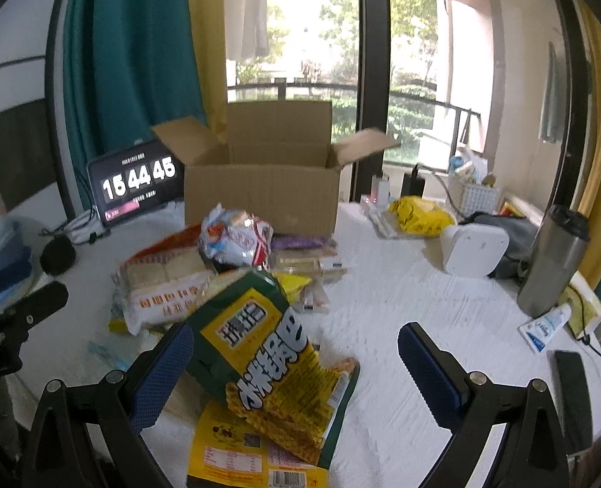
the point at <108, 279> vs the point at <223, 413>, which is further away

The point at <108, 279>.

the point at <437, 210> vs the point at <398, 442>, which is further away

The point at <437, 210>.

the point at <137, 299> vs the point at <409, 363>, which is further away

The point at <137, 299>.

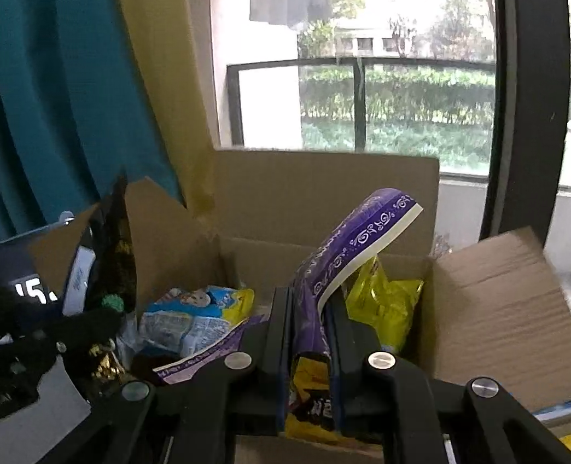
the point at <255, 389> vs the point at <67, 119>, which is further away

The point at <67, 119>.

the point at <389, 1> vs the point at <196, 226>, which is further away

The point at <389, 1>.

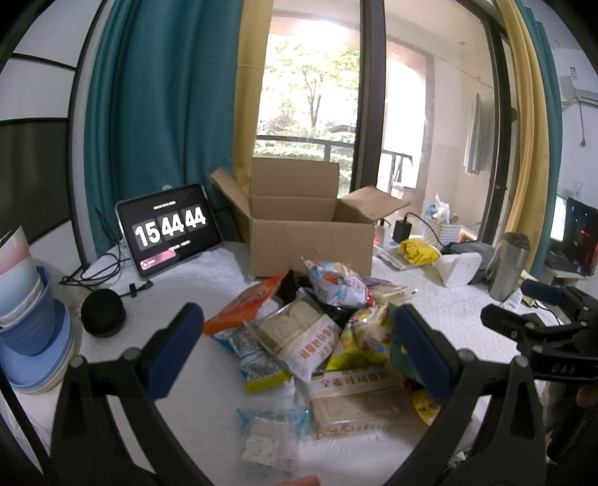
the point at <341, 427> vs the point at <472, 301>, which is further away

The point at <472, 301>.

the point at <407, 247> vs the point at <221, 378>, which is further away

The point at <407, 247>.

